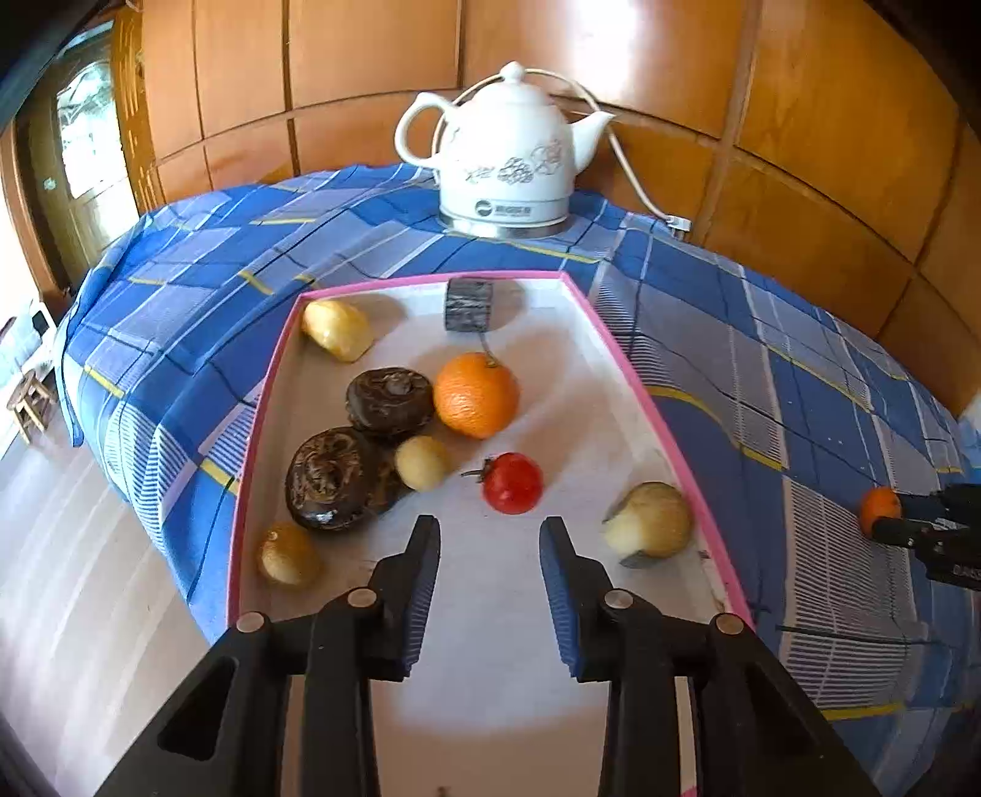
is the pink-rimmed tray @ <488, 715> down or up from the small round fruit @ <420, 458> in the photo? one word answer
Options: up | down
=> down
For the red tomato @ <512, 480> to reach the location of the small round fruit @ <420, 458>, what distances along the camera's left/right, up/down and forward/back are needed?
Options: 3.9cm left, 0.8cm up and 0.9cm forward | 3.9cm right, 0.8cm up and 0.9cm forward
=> 3.9cm left, 0.8cm up and 0.9cm forward
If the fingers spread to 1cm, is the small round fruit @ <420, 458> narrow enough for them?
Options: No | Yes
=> No
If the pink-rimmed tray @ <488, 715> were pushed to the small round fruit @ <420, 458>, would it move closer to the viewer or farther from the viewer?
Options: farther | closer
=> farther
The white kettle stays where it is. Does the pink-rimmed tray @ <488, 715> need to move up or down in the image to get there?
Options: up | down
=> up
